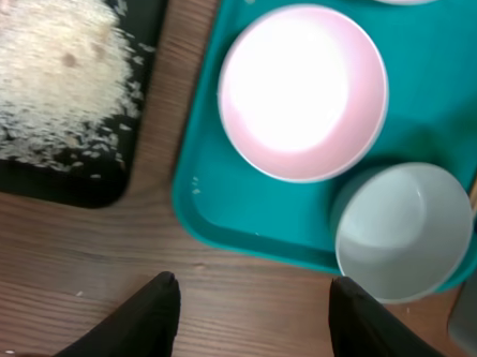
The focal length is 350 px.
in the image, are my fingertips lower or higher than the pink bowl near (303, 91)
lower
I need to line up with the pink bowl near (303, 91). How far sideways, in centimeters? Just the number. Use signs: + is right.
3.8
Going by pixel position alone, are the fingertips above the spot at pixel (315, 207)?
no
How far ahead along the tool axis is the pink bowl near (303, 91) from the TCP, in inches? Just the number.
8.1
